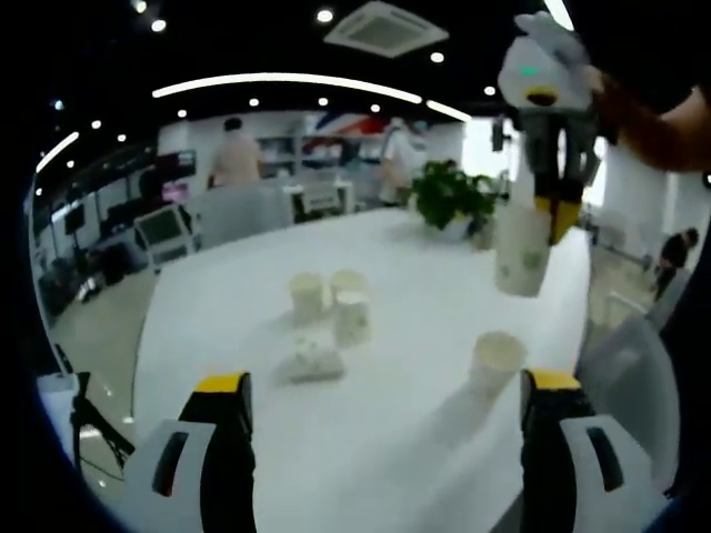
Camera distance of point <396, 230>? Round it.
40 in.
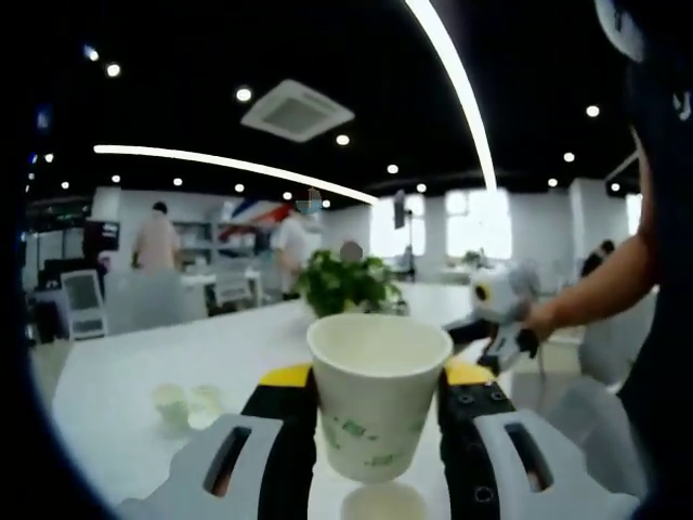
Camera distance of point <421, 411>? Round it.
3 in.
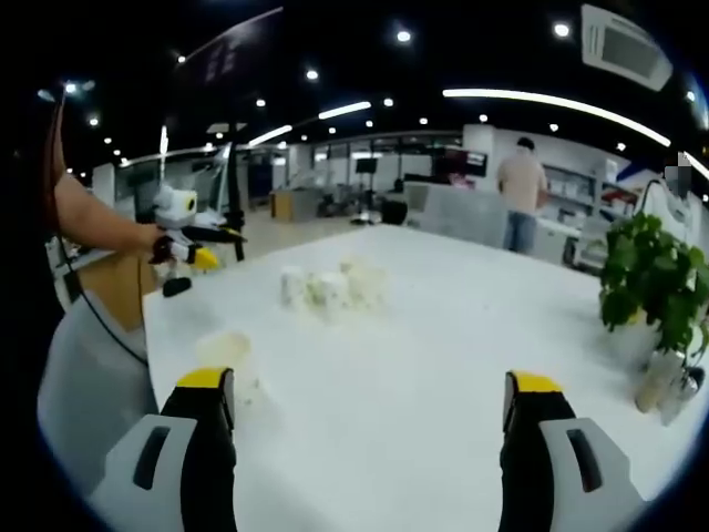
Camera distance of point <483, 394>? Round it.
10 in.
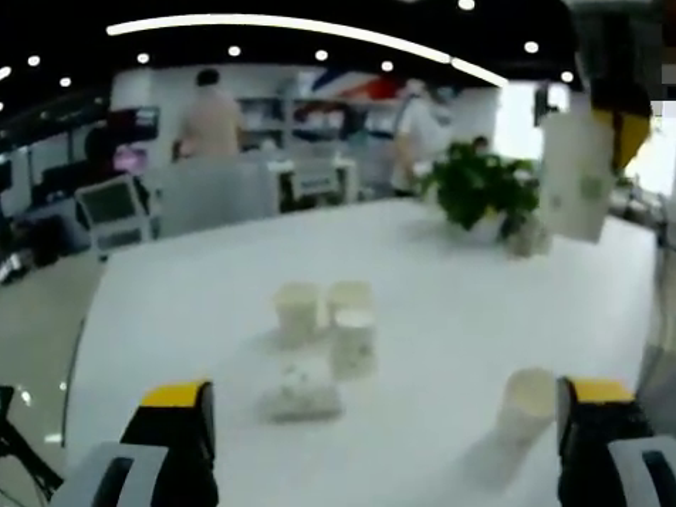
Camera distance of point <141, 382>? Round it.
14 in.
